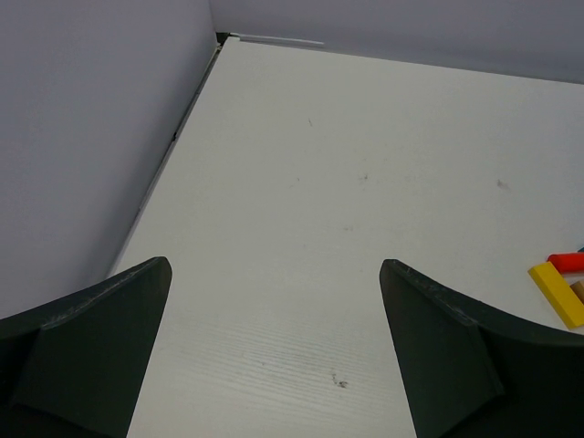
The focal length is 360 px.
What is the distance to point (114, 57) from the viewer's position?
0.43m

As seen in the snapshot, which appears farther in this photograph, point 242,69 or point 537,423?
point 242,69

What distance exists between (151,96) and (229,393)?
42.4 cm

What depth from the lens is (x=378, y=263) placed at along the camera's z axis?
43.6 cm

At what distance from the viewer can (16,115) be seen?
0.32m

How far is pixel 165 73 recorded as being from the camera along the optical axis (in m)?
0.56

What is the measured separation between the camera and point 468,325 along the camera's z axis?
3.10 inches

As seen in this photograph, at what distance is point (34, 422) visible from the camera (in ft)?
0.24

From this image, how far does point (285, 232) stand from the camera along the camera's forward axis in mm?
460

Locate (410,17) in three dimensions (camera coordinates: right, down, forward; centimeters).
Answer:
(21.1, -35.9, 61.1)

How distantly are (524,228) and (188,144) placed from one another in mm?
482

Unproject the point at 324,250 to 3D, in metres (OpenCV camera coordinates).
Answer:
(0.045, 0.032, 0.446)

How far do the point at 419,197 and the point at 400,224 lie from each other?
54mm

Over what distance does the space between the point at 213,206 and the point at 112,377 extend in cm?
38.7

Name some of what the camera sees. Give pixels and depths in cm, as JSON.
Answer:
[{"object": "yellow block", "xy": [557, 292], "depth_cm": 40.3}]

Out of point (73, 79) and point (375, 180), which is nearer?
point (73, 79)

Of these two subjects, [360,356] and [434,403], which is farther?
[360,356]

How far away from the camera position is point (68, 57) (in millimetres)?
362
